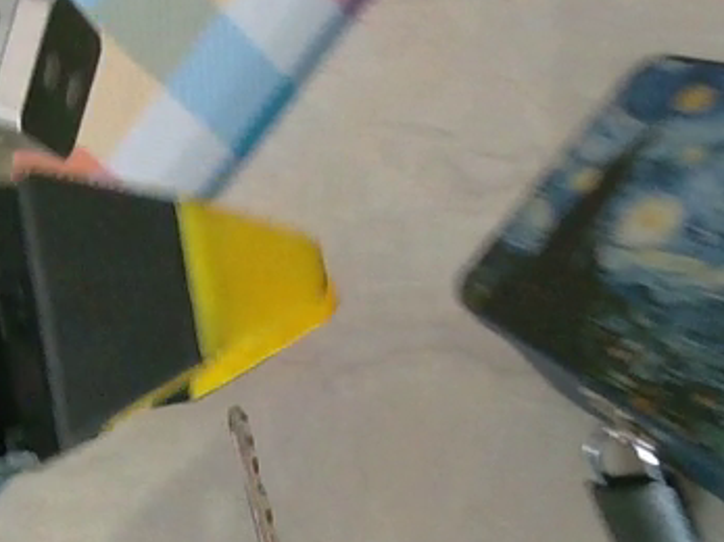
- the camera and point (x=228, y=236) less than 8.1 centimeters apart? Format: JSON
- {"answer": false}
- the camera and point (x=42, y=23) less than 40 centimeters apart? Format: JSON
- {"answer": true}
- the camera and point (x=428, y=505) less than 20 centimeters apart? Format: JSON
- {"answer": false}
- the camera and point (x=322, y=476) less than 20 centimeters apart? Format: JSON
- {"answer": false}
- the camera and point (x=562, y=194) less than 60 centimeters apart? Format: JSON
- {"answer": true}
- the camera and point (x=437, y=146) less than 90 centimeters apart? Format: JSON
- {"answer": true}
